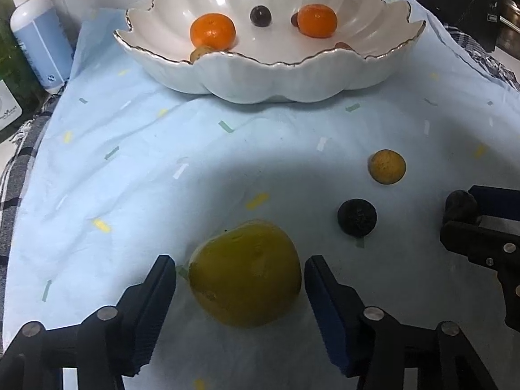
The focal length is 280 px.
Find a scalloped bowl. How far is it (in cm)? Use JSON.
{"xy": [301, 74], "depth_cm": 14.4}
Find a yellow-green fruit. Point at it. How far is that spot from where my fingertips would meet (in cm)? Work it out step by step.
Where the fingertips would meet: pixel (239, 261), depth ≈ 13.1 cm
Yellow-green fruit: pixel (244, 276), depth ≈ 9.6 cm
Ahead = object depth - fingertip depth = 9.6 - 13.1 = -3.5 cm
Right of the fingertips ≈ 0.2 cm
Down from the fingertips ≈ -0.3 cm
Straight-line distance = √(ahead² + right² + down²) = √((-3.5)² + 0.2² + (-0.3)²) = 3.5 cm
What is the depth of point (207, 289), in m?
0.10
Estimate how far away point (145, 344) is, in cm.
7.4
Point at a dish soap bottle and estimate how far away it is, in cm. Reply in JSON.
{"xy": [37, 29], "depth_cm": 20.7}
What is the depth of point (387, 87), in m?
0.21
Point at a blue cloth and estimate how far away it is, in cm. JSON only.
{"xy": [142, 171], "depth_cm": 18.0}
